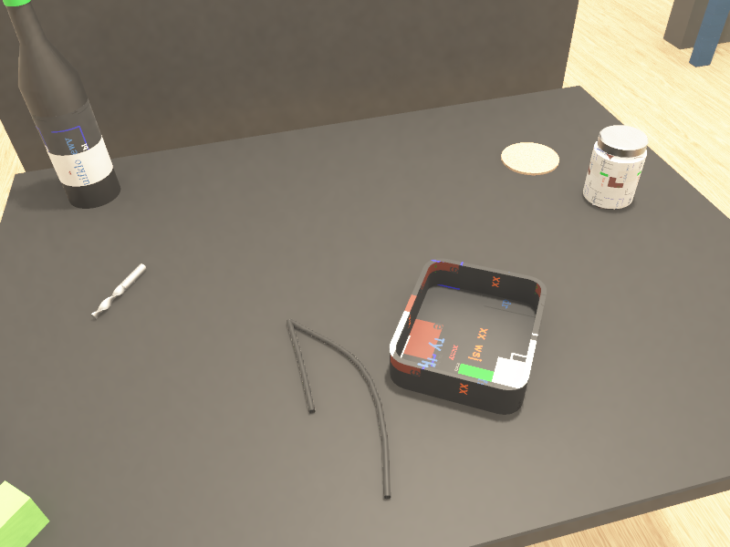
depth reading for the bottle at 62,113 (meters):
0.820
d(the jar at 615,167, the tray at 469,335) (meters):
0.320
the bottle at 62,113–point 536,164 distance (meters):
0.676
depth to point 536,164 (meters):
0.955
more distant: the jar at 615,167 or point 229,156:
point 229,156
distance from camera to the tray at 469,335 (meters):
0.707
